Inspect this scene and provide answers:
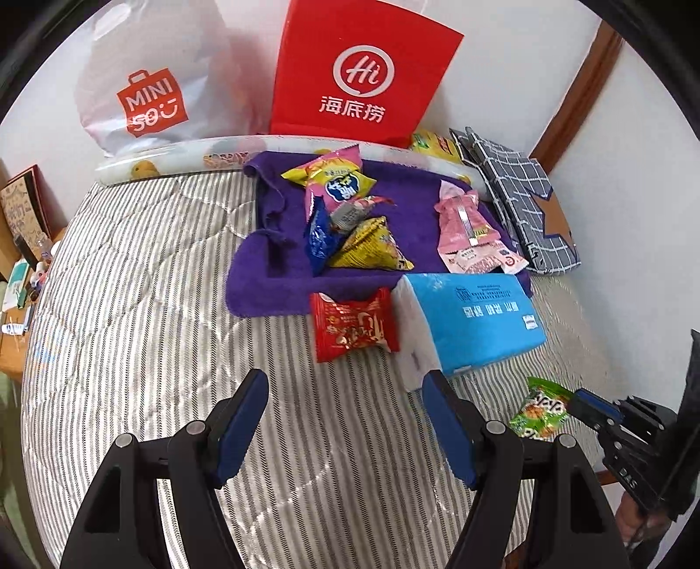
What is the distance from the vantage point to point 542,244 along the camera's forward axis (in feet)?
1.262

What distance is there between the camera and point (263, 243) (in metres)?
0.213

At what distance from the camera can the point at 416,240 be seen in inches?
12.48

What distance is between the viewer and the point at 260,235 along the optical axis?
21.3cm

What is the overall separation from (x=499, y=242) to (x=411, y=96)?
0.815 feet

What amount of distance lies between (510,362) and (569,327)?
208mm

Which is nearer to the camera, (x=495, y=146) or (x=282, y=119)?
(x=282, y=119)

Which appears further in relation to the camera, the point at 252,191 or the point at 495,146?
the point at 495,146

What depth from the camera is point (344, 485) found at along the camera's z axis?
6.55 inches

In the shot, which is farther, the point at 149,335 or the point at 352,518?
the point at 149,335

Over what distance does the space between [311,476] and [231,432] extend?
0.123 m

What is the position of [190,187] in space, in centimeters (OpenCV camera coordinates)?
(-19.9, -15.1, 28.1)

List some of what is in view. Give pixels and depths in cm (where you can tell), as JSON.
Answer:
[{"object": "red paper bag", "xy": [359, 75], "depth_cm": 26.7}, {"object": "white Miniso bag", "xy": [149, 96]}, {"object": "checked grey cloth", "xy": [521, 197]}, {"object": "purple towel", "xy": [271, 272], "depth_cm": 21.0}, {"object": "red snack packet", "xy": [352, 326], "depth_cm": 21.1}, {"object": "green packet", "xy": [540, 414], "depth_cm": 17.8}]

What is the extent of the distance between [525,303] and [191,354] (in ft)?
1.037

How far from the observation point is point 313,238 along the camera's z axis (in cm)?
22.4

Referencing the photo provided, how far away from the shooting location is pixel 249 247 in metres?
0.203

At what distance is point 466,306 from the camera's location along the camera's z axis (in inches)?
8.05

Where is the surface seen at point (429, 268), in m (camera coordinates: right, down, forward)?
(0.097, -0.042, 0.298)
